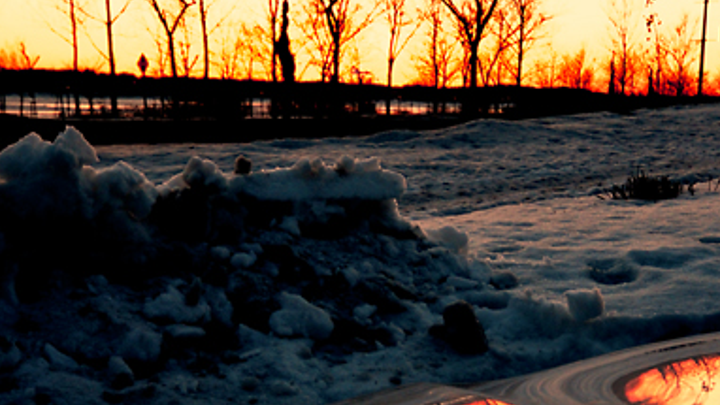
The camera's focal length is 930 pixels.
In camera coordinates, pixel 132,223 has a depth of 8.0 ft.
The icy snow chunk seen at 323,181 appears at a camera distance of 9.6 ft.
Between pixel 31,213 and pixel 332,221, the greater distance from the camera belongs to pixel 332,221.
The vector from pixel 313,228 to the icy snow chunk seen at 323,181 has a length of 0.5 ft.
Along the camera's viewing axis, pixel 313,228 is 9.4 ft out.
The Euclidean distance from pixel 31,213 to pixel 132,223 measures 0.8 ft.
